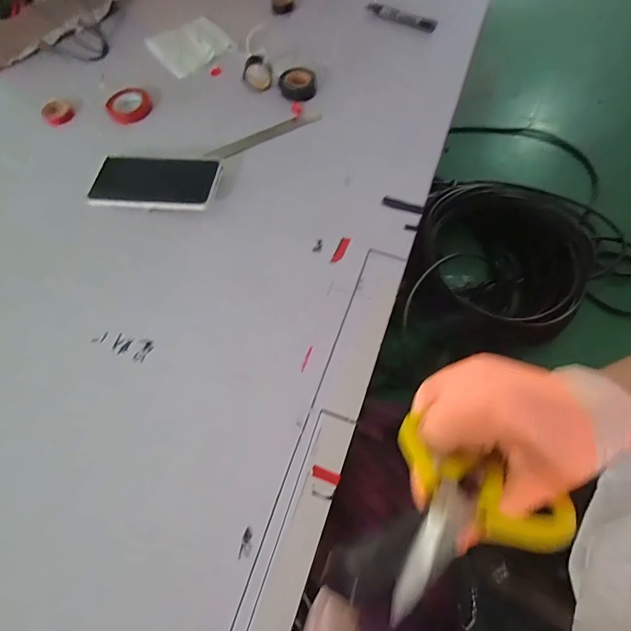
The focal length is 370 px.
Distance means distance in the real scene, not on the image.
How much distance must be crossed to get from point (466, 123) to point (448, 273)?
31.76 inches

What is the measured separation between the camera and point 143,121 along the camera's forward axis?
53.2cm

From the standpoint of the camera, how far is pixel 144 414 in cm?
52.5

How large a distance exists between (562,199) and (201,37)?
1197 mm

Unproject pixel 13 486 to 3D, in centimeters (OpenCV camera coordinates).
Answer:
(-35.9, 20.4, 44.1)

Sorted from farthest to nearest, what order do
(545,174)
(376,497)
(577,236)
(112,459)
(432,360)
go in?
(545,174) > (577,236) > (432,360) > (112,459) > (376,497)

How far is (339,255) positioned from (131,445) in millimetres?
379

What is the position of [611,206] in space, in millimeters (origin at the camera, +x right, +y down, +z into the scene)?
(1292, -475, 1615)

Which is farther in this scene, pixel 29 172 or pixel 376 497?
pixel 29 172

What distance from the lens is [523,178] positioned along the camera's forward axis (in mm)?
1497

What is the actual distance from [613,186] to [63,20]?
1.940 metres

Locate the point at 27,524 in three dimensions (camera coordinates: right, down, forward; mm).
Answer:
(-344, 250, 443)

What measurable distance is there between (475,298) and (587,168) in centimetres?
91.7

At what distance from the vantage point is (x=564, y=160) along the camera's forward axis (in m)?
1.450

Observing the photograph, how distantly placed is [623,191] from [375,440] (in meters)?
1.821

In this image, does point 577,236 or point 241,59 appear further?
point 577,236

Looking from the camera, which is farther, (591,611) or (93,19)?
(93,19)

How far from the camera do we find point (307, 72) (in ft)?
1.743

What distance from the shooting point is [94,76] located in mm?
572

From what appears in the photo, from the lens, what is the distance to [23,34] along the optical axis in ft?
1.919

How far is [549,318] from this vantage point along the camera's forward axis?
3.204 ft

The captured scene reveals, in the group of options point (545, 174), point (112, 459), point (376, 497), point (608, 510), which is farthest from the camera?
point (545, 174)

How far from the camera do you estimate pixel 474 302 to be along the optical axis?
1.031m
